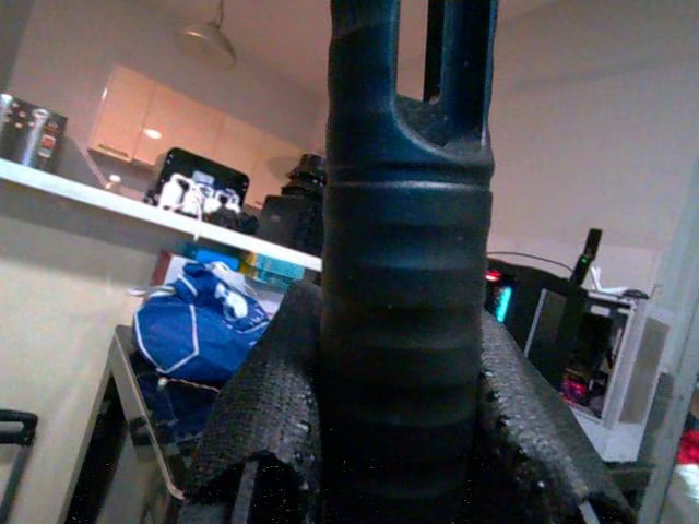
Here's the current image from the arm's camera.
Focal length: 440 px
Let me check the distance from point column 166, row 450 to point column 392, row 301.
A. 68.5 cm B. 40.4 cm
A
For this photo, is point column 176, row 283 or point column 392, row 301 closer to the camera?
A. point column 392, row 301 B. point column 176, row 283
A
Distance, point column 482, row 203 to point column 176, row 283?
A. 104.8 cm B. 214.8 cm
A
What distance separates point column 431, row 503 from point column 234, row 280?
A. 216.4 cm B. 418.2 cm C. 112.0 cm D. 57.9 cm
C
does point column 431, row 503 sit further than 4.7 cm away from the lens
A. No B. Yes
B
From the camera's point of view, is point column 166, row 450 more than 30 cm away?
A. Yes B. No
A
